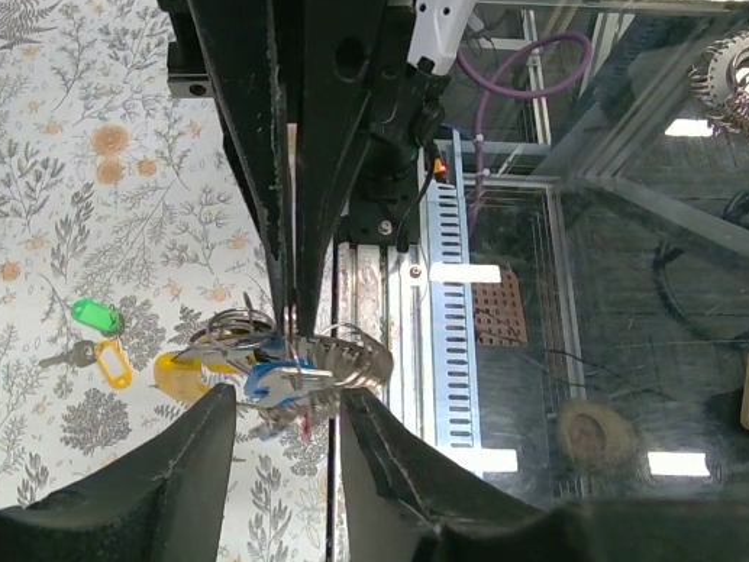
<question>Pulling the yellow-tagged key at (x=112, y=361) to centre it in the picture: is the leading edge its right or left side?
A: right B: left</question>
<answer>A</answer>
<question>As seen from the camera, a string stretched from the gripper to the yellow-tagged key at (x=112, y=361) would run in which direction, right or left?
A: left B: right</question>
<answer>A</answer>
